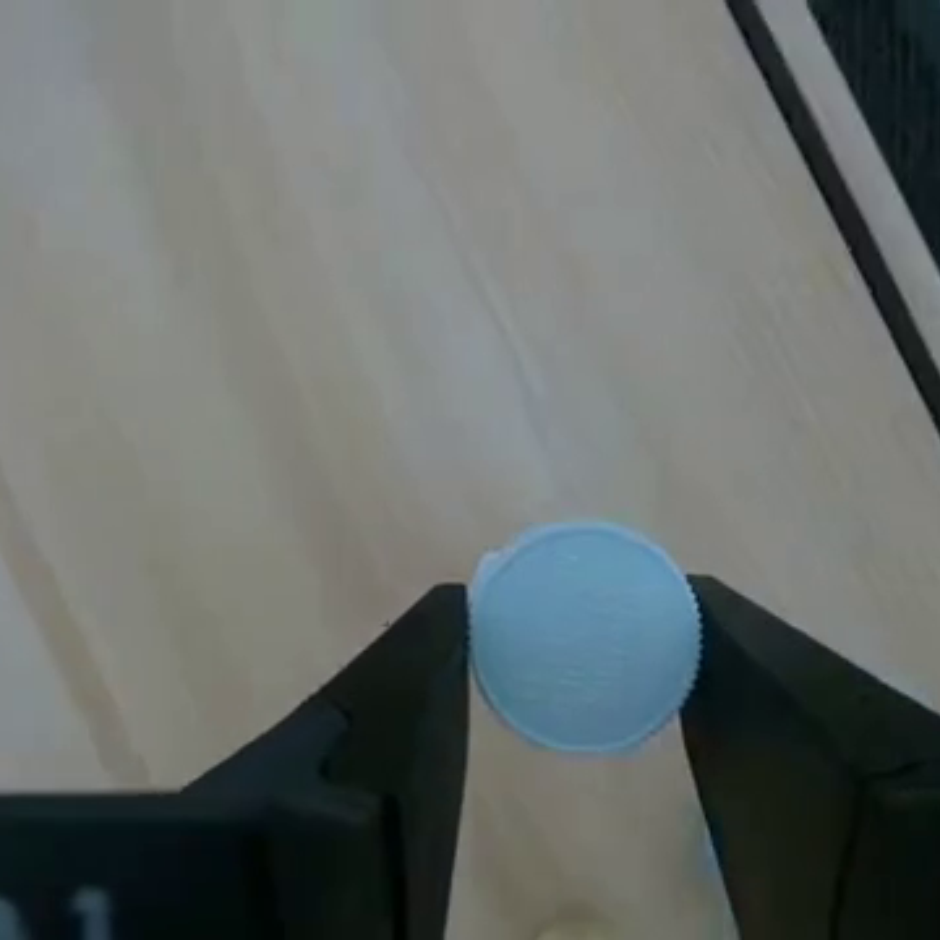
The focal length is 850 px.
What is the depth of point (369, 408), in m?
0.187
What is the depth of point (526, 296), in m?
0.191
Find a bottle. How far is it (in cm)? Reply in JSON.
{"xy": [583, 635], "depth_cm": 9.3}
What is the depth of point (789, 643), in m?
0.085
